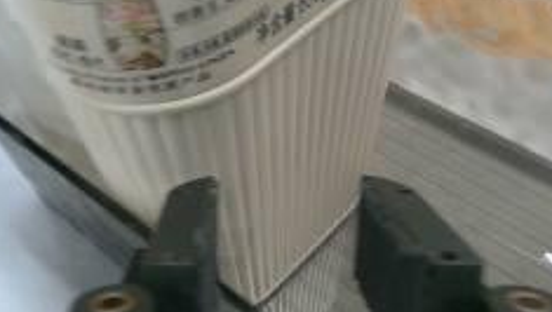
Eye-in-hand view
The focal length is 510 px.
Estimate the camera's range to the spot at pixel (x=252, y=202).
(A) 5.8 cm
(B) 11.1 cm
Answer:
B
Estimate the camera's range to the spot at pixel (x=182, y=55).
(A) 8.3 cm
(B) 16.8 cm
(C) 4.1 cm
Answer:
A
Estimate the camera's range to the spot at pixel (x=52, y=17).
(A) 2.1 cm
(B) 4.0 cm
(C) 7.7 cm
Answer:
C
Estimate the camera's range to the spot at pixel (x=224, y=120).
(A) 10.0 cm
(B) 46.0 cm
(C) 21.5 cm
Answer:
A
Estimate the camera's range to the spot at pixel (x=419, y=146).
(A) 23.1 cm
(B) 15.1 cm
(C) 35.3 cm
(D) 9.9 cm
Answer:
A
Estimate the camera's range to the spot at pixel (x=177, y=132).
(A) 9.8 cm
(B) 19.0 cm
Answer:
A
